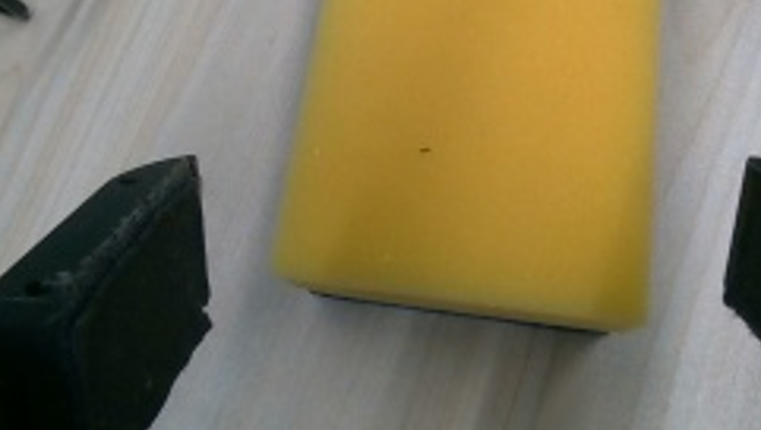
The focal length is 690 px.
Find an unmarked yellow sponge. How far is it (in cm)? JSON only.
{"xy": [481, 58], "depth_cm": 13.5}
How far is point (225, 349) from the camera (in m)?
0.157
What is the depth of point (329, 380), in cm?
15.3
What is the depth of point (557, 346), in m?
0.150
